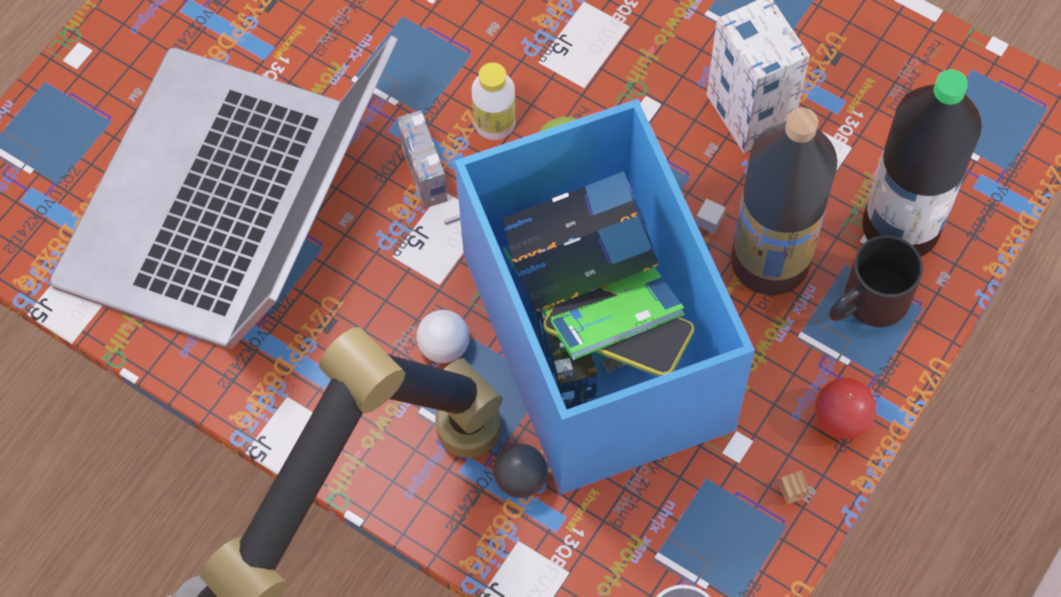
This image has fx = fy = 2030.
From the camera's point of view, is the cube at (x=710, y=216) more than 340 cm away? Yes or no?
no
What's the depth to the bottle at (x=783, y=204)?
203 cm
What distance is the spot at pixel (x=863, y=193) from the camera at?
228 cm
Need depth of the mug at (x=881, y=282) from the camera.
223 cm
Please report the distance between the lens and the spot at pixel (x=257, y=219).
226 cm
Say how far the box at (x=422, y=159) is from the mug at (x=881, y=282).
52 cm
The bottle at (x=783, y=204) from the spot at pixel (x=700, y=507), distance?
34 cm
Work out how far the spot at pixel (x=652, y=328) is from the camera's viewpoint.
205 cm
